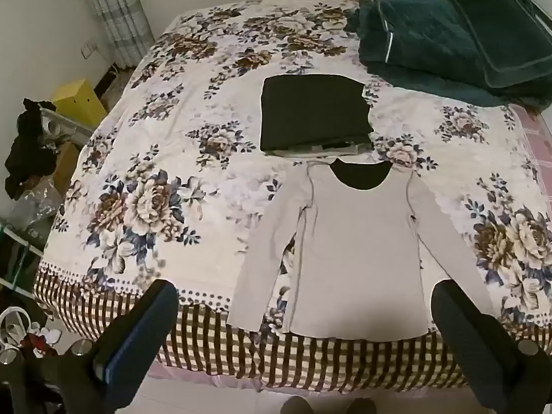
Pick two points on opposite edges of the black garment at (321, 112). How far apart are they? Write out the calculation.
Real span ≈ 29.9 cm
Edge pixels: (262, 114), (367, 112)
Span in pixels = √((367 - 262)² + (114 - 112)²) = 105 px
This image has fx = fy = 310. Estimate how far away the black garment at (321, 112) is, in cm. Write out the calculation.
Distance = focal length · real span / span in pixels = 310 · 29.9 / 105 = 88.3 cm
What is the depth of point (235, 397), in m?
1.054
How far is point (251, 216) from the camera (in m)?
0.797
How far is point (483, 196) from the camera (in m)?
0.795
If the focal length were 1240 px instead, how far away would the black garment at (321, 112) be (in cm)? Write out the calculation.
Distance = focal length · real span / span in pixels = 1240 · 29.9 / 105 = 353.1 cm
